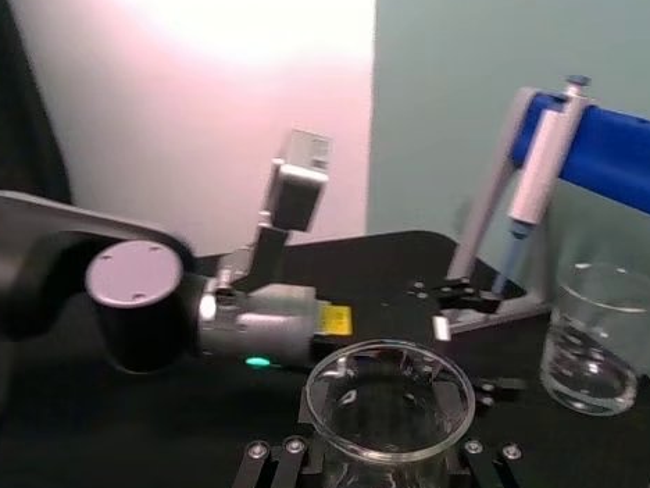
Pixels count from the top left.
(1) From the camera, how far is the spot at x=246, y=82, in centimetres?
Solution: Approximately 99.6cm
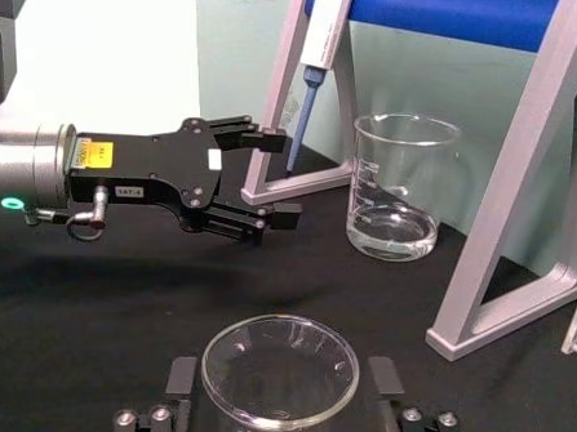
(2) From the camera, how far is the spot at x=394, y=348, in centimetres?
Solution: Approximately 36.9cm
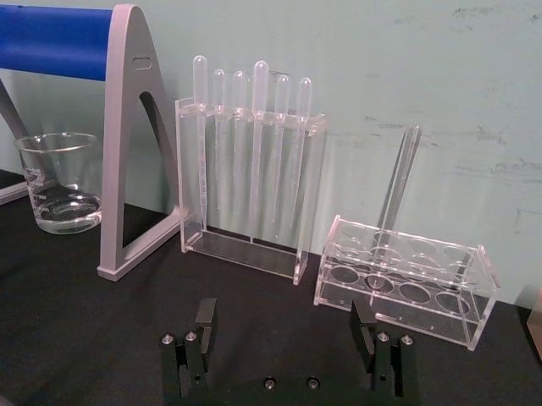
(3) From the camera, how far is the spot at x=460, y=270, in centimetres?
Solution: Approximately 37.5cm
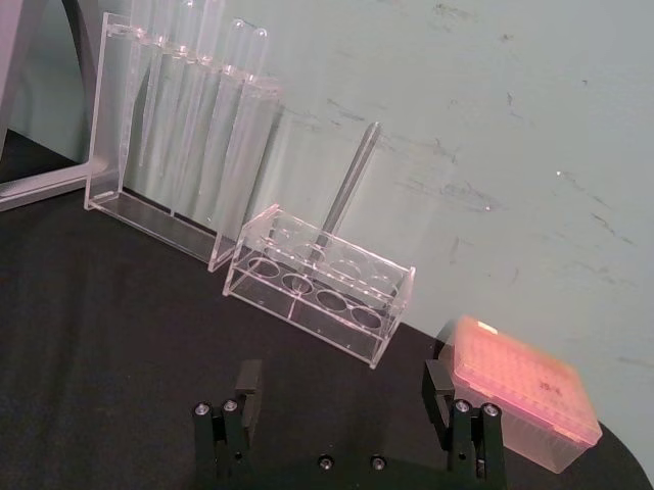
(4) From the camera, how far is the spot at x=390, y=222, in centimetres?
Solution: Approximately 40.2cm
